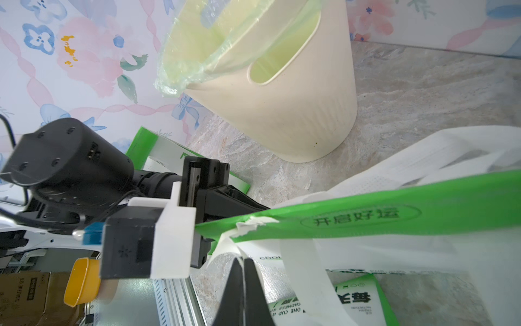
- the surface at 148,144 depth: 32.0 cm
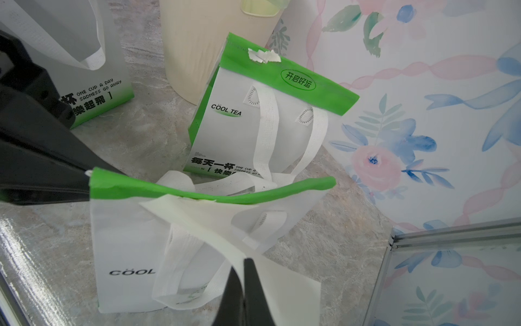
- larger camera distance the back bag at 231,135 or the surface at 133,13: the surface at 133,13
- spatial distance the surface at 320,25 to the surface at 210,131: 44.6 cm
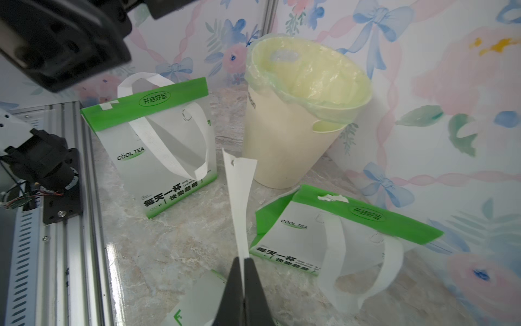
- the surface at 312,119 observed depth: 33.0 cm
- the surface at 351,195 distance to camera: 59.9 cm
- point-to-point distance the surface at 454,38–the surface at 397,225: 39.4 cm
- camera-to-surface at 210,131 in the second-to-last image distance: 27.8 cm
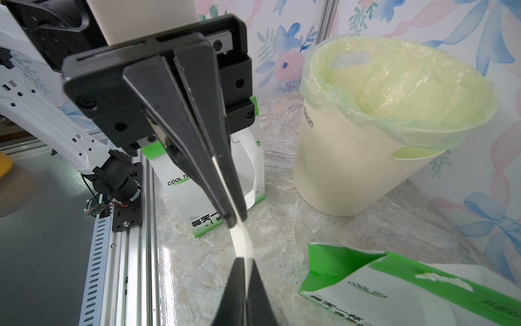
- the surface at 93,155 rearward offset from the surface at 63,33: 24.2 cm
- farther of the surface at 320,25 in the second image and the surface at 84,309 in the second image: the surface at 320,25 in the second image
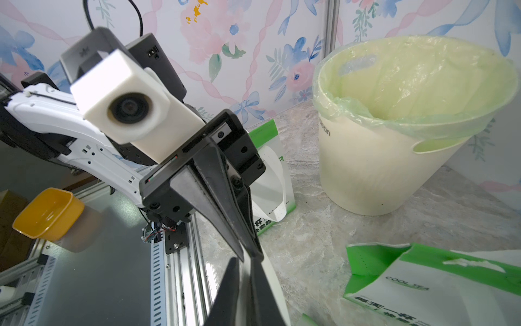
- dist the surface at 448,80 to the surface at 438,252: 35.7 cm
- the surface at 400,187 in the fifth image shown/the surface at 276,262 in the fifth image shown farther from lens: the surface at 276,262 in the fifth image shown
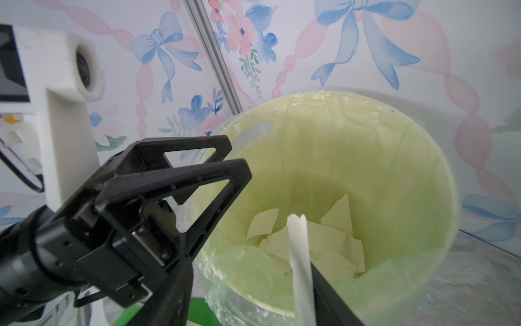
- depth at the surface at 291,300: 13.8 cm
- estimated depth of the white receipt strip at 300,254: 8.6 cm
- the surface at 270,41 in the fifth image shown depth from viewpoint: 65.8 cm
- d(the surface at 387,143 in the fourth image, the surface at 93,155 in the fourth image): 53.3 cm
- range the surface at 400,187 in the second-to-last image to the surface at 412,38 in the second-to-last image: 28.2 cm
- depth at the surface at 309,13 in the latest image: 32.2 cm
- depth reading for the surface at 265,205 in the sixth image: 38.0 cm
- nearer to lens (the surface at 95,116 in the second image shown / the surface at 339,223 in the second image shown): the surface at 95,116 in the second image shown
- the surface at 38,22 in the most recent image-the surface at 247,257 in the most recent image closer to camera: the surface at 247,257 in the most recent image
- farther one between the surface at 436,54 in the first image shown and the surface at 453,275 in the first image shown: the surface at 436,54 in the first image shown
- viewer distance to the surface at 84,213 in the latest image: 9.2 cm
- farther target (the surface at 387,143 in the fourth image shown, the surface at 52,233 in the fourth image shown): the surface at 52,233 in the fourth image shown
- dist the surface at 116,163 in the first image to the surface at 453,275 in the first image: 41.4 cm
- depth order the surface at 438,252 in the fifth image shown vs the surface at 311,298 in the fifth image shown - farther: the surface at 311,298 in the fifth image shown
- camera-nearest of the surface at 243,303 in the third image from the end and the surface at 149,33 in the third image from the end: the surface at 243,303 in the third image from the end
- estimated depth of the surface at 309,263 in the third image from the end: 39.5 cm
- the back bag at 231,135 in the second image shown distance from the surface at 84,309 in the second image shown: 32.0 cm
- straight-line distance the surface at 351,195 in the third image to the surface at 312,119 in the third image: 39.1 cm
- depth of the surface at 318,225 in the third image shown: 28.2 cm
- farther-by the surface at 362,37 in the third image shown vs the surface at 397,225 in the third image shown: 25.4 cm
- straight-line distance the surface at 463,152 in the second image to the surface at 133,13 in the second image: 93.7 cm
